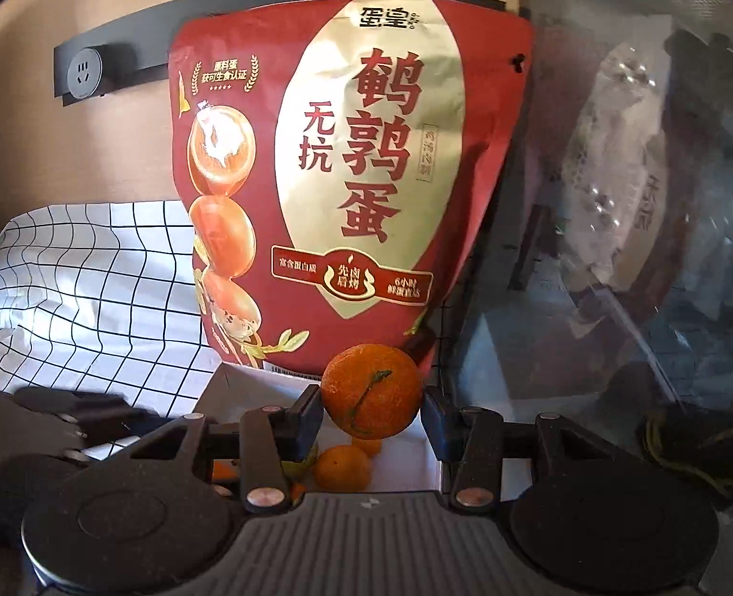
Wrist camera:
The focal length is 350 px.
The distance between the lens and the point at x=266, y=453 is 2.8 inches.
The photo places the point at x=280, y=429 at a depth of 3.6 inches.
The tangerine at x=371, y=398 sits 4.6 inches from the camera.
From the viewpoint of this photo, the checked white cloth at x=105, y=284 is 14.0 inches away.
The distance of the tangerine at x=371, y=398 from the tall red snack bag at x=348, y=179 is about 5.8 inches.
The tall red snack bag at x=348, y=179 lies at roughly 8.5 inches from the camera.
The straight-line distance between the point at x=626, y=233 and the checked white cloth at x=105, y=284 is 19.6 inches.
The segment joining the point at x=581, y=362 and the point at x=232, y=89 has a length of 12.8 inches.
